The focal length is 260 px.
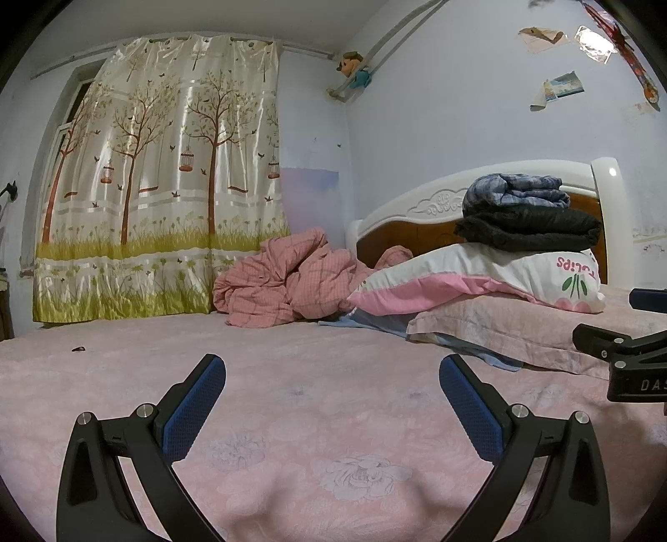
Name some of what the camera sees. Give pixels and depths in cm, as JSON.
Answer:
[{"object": "sheet", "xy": [333, 400], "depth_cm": 36.1}, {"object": "curtain", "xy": [158, 179], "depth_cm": 102.4}]

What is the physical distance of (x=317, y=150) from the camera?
1.552 metres

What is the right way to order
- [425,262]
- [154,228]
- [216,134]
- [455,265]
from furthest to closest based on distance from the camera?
[216,134], [154,228], [425,262], [455,265]

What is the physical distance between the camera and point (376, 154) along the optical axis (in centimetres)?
142.1

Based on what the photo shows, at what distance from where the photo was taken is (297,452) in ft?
0.774

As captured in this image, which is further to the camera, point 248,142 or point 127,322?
point 248,142

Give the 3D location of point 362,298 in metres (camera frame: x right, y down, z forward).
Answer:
(0.087, 0.049, 0.749)

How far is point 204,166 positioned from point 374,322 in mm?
1152

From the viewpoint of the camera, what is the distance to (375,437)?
0.258 meters

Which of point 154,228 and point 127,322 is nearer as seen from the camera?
point 127,322

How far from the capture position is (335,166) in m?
1.616

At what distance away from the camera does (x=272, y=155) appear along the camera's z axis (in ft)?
4.518

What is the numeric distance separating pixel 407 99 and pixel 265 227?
108.6cm

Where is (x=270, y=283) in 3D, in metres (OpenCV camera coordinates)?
(-0.258, 0.007, 1.046)

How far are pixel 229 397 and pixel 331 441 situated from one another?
20.5 cm

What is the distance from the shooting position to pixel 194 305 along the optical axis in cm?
113.1

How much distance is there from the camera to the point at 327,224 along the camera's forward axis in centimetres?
158.5

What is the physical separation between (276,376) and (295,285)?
1.812 feet
